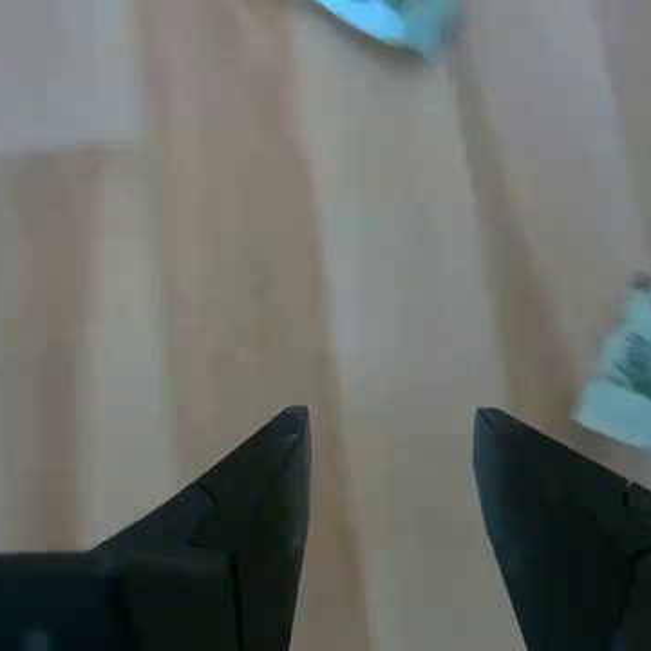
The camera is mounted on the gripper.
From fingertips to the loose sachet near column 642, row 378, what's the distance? 0.079 m
